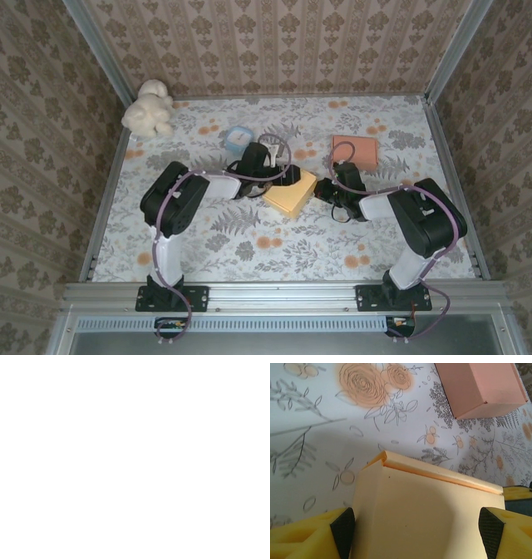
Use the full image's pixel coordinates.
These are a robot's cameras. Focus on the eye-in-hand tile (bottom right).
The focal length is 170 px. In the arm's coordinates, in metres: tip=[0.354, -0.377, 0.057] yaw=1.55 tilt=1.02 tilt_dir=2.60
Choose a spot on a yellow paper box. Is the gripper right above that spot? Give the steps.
Yellow paper box: at (425, 514)
Spot straight below the gripper: (417, 515)
Gap right in the image ≈ 0.001 m
Gap up in the image ≈ 0.000 m
Image right, in the arm's axes = (cos(yaw), sin(yaw)) = (cos(1.55), sin(1.55)) = (0.021, 1.000)
Image up, in the arm's axes = (-sin(yaw), cos(yaw)) = (-1.000, 0.021)
Move = gap right * image right + gap up * image up = 0.001 * (0.021, 1.000) + 0.000 * (-1.000, 0.021) = (0.000, 0.001) m
Target = tip + move = (0.354, -0.377) + (0.000, 0.001) = (0.354, -0.376) m
Length of the move = sqrt(0.000^2 + 0.001^2) = 0.001 m
Lined up (within 0.02 m)? 0.001 < 0.02, so yes
